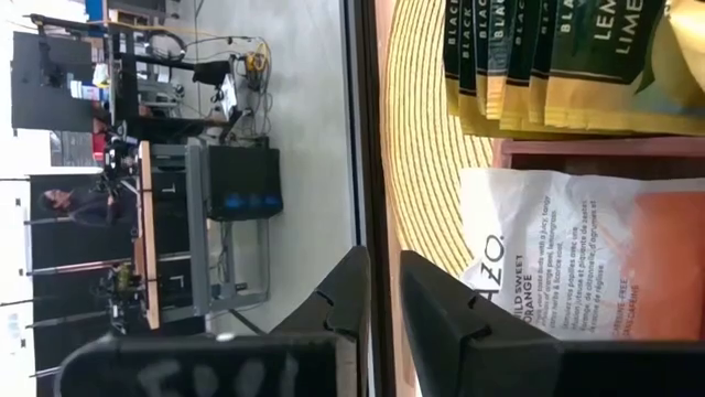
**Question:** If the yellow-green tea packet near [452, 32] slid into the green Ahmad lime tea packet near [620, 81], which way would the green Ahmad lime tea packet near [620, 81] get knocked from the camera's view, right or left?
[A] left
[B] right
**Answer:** B

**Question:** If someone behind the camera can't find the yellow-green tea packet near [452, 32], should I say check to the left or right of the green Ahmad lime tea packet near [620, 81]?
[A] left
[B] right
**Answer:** A

